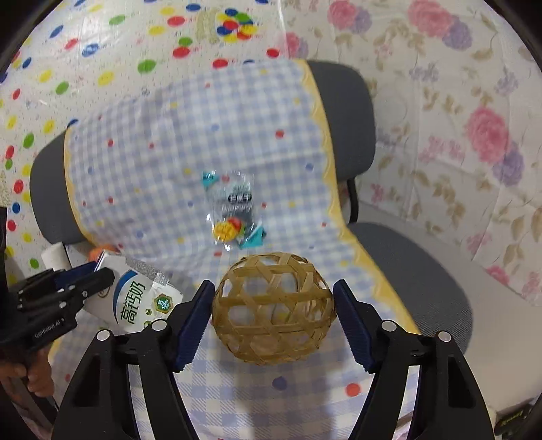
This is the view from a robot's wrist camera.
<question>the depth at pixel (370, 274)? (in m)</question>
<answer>Maybe 0.277 metres.</answer>
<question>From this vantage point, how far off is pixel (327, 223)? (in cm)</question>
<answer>It's about 40.9 centimetres away.</answer>
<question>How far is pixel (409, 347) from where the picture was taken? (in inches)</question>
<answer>Close to 2.2 inches.</answer>
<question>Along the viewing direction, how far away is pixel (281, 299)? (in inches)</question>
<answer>Pixel (281, 299) sits about 4.0 inches away.</answer>
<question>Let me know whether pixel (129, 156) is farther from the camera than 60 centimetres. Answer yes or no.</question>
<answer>No.</answer>
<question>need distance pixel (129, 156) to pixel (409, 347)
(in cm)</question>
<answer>Looks like 44.4 centimetres.</answer>
